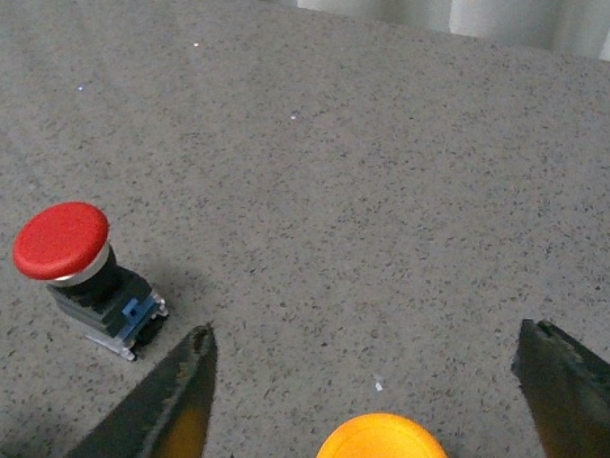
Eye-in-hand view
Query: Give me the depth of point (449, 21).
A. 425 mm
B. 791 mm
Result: A
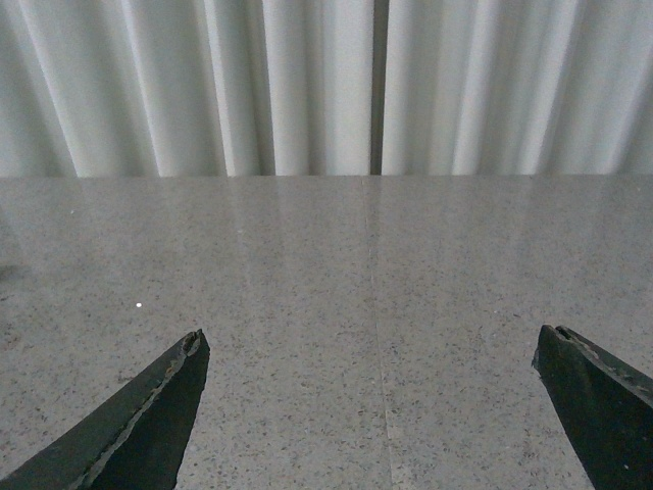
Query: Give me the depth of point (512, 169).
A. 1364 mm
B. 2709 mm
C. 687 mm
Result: C
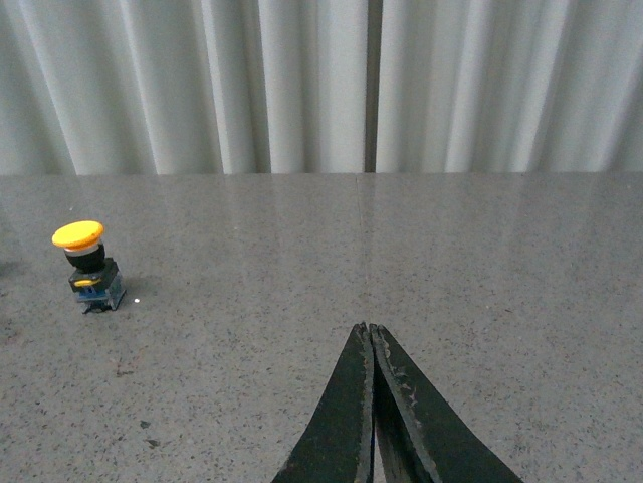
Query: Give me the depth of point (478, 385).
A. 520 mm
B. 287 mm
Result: B
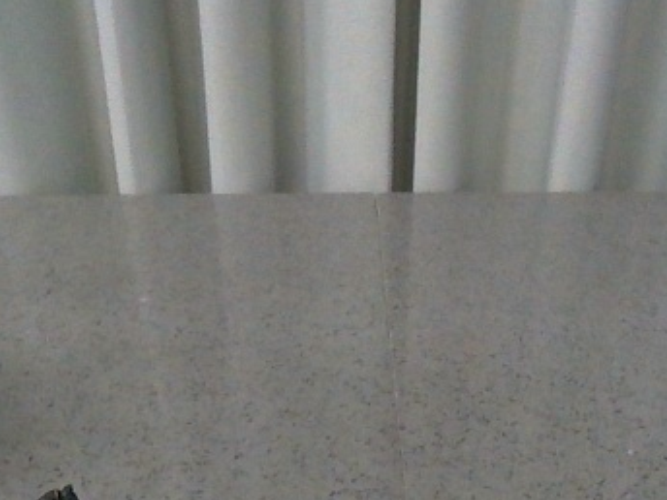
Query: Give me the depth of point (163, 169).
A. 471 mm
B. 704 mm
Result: B
